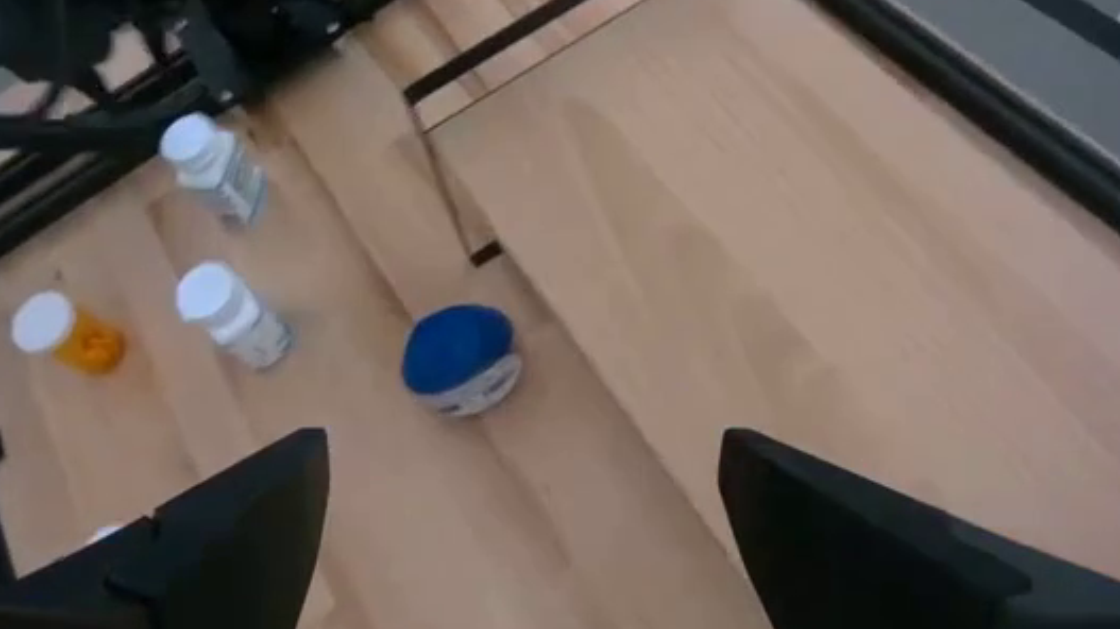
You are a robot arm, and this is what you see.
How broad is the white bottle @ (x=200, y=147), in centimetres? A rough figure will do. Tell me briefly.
The estimated width of the white bottle @ (x=200, y=147) is 5 cm.
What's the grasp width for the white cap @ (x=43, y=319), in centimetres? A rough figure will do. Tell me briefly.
The white cap @ (x=43, y=319) has a width of 5 cm.
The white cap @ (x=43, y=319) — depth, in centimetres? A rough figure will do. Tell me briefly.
The white cap @ (x=43, y=319) appears at a camera distance of 48 cm.
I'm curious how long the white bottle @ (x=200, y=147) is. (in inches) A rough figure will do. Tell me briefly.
The physical length of the white bottle @ (x=200, y=147) comes to roughly 4 in.
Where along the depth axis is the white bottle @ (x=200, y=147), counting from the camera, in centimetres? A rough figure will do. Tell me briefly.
In this image, the depth of the white bottle @ (x=200, y=147) is roughly 48 cm.
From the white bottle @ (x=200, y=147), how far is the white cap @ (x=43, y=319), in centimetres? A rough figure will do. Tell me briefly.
The real-world distance between the white bottle @ (x=200, y=147) and the white cap @ (x=43, y=319) is approximately 16 cm.
